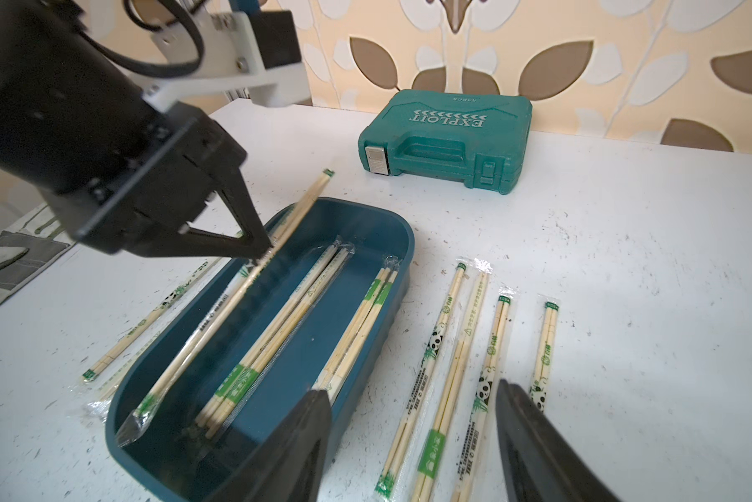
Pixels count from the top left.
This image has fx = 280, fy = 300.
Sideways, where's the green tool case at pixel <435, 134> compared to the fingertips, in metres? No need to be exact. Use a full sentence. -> To be in line with the green tool case at pixel <435, 134>, the fingertips should slide 0.04 metres right.
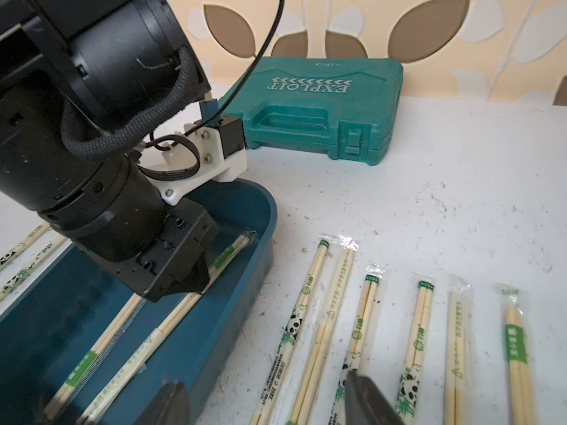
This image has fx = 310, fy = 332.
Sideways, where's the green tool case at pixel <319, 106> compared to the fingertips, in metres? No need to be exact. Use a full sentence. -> To be in line with the green tool case at pixel <319, 106>, the fingertips should slide 0.07 metres right.
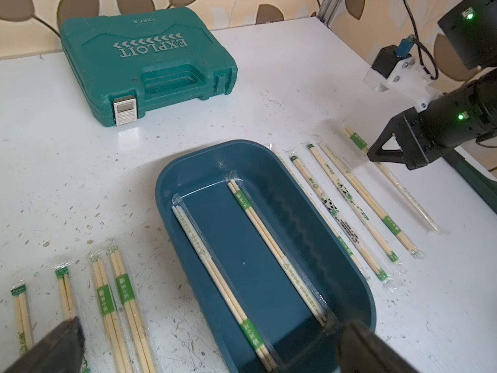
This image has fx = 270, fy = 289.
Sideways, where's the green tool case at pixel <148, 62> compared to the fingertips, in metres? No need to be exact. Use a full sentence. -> To be in line with the green tool case at pixel <148, 62>, the fingertips should slide 0.10 metres left.
